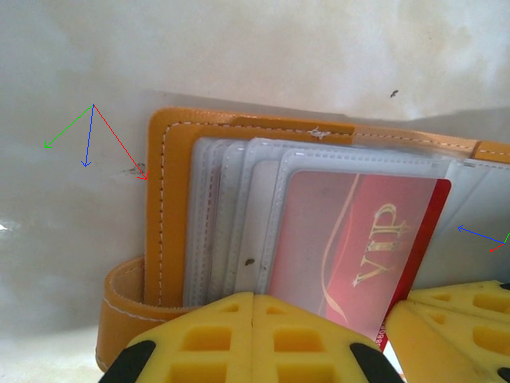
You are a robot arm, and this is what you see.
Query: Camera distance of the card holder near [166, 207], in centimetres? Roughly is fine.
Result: 8 cm
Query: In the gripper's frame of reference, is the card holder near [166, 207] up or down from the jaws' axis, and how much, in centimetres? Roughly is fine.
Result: Up by 3 cm
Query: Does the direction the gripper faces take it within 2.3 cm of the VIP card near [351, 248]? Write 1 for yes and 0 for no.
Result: 0
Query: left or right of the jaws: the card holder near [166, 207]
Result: Left
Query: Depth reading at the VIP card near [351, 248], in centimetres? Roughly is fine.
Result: 9 cm
